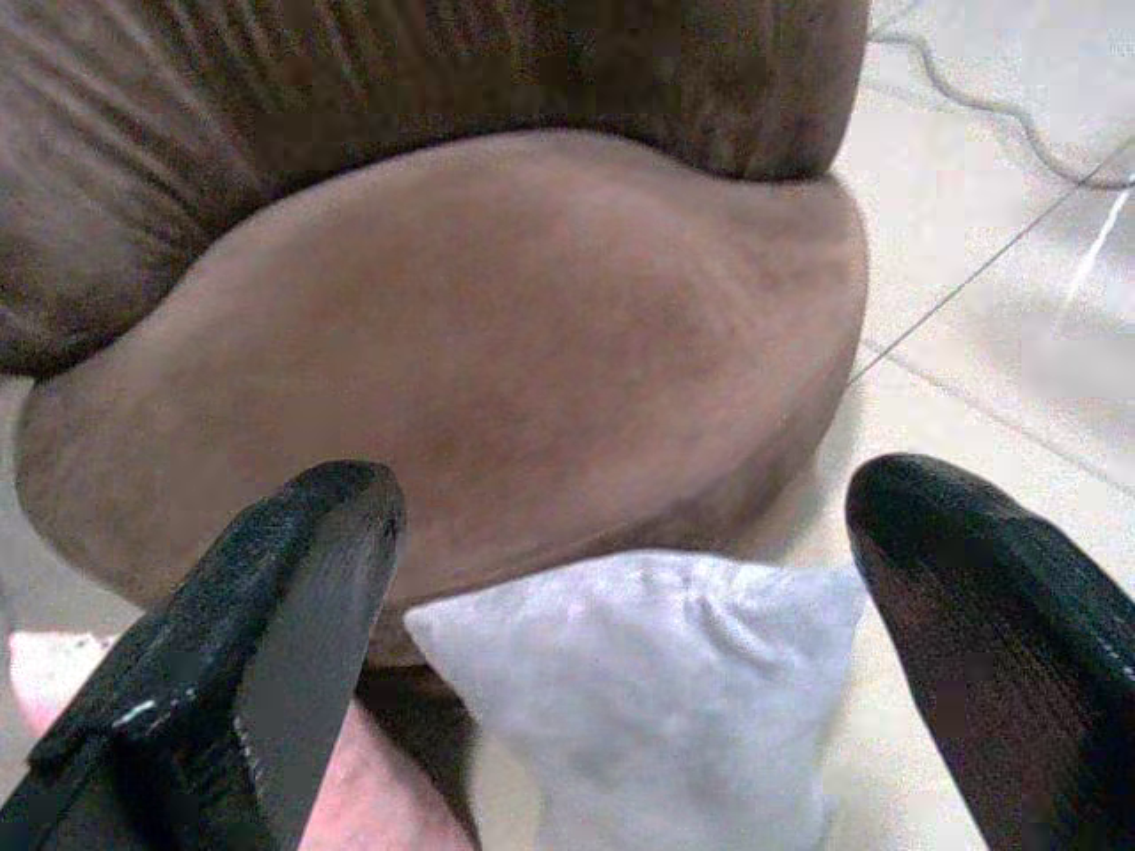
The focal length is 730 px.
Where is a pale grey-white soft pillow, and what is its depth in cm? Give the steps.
Position in the image: (664, 687)
Edge pixels: (465, 701), (836, 701)
Apparent size = 836 - 465 = 371 px
True size ≈ 23.5 cm
Depth = focal length · true size / apparent size = 730 · 23.5 / 371 = 46.2 cm
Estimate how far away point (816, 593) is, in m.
0.42
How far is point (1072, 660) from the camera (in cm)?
6.0
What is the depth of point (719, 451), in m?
0.53
